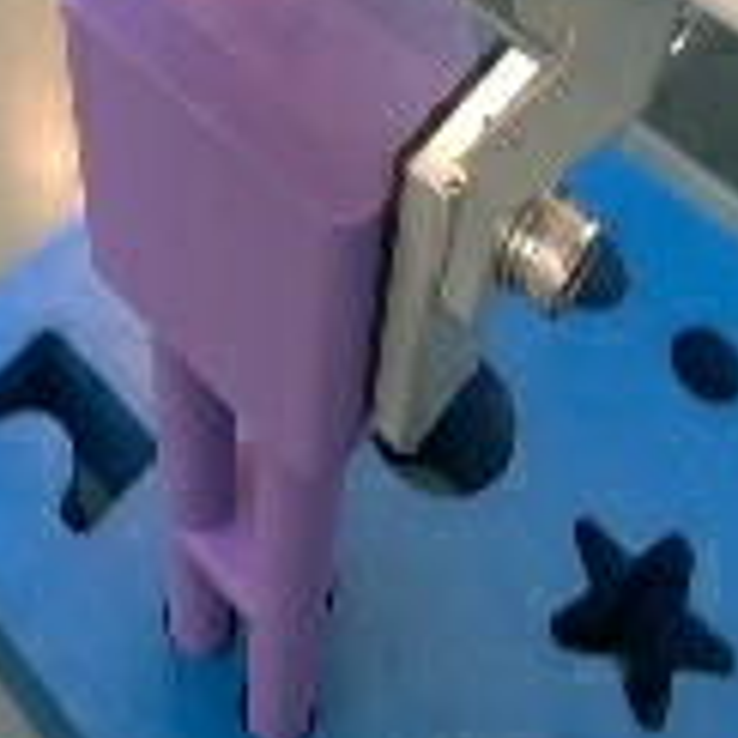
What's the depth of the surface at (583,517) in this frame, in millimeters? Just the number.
267

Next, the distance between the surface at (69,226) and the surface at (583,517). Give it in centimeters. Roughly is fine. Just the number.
17

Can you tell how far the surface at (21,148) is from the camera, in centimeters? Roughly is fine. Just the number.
38

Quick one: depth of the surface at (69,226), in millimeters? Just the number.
294

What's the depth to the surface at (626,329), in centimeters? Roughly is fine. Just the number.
30

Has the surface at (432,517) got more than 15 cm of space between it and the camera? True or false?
True.

